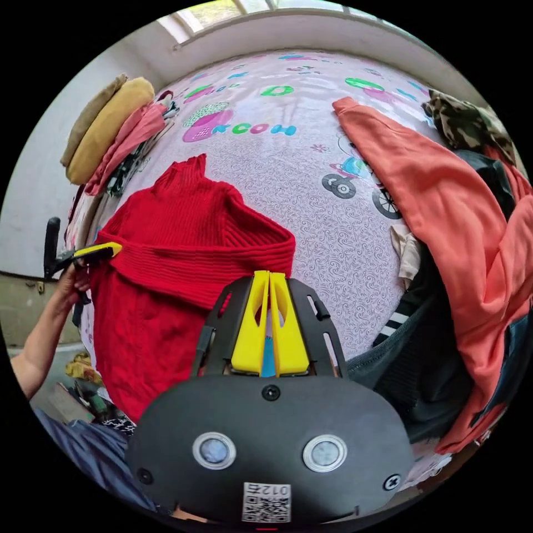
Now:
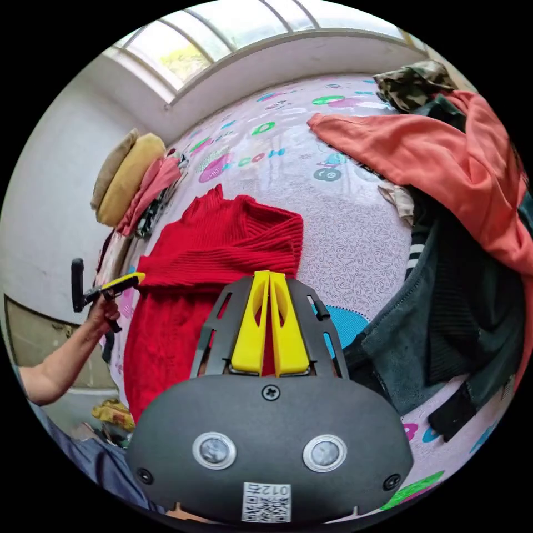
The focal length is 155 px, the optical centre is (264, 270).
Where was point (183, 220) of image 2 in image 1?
[155, 190]
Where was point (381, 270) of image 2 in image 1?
[355, 327]
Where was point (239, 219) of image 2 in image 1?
[217, 216]
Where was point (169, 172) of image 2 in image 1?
[151, 123]
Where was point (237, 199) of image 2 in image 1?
[220, 187]
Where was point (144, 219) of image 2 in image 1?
[115, 178]
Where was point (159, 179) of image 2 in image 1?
[137, 131]
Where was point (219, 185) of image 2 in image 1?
[203, 155]
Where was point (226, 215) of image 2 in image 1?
[203, 203]
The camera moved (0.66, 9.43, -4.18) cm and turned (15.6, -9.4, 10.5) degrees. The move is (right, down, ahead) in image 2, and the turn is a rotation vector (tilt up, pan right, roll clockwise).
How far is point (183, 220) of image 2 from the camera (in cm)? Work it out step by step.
Same point in image 1: (155, 190)
Lens distortion: too large to triangulate
Depth by eye ≈ 41.7 cm
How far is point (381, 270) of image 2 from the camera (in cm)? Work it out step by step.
Same point in image 1: (355, 327)
Lens distortion: too large to triangulate
Depth by eye ≈ 17.8 cm
